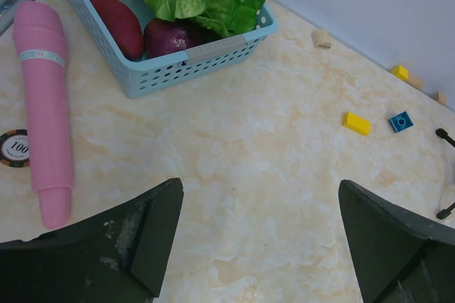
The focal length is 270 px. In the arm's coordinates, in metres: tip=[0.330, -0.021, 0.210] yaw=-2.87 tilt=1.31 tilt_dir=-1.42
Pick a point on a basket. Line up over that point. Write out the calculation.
Basket: pixel (175, 66)
Going straight down, the gripper lands at: (188, 231)
Error right in the picture ~ -0.045 m
Error up in the picture ~ 0.170 m
Picture right, in the arm's axes = (cos(yaw), sin(yaw)) = (cos(-2.87), sin(-2.87)) = (-0.963, -0.268)
Picture up, in the arm's axes = (-sin(yaw), cos(yaw)) = (0.268, -0.963)
Move = error right * picture right + error up * picture up = -0.045 * (-0.963, -0.268) + 0.170 * (0.268, -0.963) = (0.089, -0.152) m
Goal = tip + move = (0.330, -0.021) + (0.089, -0.152) = (0.419, -0.173) m
Distance to move = sqrt(0.089**2 + (-0.152)**2) = 0.176 m
Lined up to begin with (within 0.02 m)? 0.176 >= 0.02, so no
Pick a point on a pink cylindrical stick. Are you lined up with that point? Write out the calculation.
Pink cylindrical stick: pixel (46, 107)
Going straight down, the gripper lands at: (188, 231)
Error right in the picture ~ -0.155 m
Error up in the picture ~ 0.102 m
Picture right, in the arm's axes = (cos(yaw), sin(yaw)) = (cos(-2.87), sin(-2.87)) = (-0.963, -0.268)
Picture up, in the arm's axes = (-sin(yaw), cos(yaw)) = (0.268, -0.963)
Move = error right * picture right + error up * picture up = -0.155 * (-0.963, -0.268) + 0.102 * (0.268, -0.963) = (0.177, -0.057) m
Goal = tip + move = (0.330, -0.021) + (0.177, -0.057) = (0.507, -0.078) m
Distance to move = sqrt(0.177**2 + (-0.057)**2) = 0.186 m
Lined up (within 0.02 m)? 0.186 >= 0.02, so no
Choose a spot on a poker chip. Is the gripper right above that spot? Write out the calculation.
Poker chip: pixel (12, 148)
Going straight down, the gripper lands at: (188, 231)
Error right in the picture ~ -0.181 m
Error up in the picture ~ 0.067 m
Picture right, in the arm's axes = (cos(yaw), sin(yaw)) = (cos(-2.87), sin(-2.87)) = (-0.963, -0.268)
Picture up, in the arm's axes = (-sin(yaw), cos(yaw)) = (0.268, -0.963)
Move = error right * picture right + error up * picture up = -0.181 * (-0.963, -0.268) + 0.067 * (0.268, -0.963) = (0.192, -0.016) m
Goal = tip + move = (0.330, -0.021) + (0.192, -0.016) = (0.522, -0.037) m
Distance to move = sqrt(0.192**2 + (-0.016)**2) = 0.193 m
Lined up (within 0.02 m)? 0.193 >= 0.02, so no
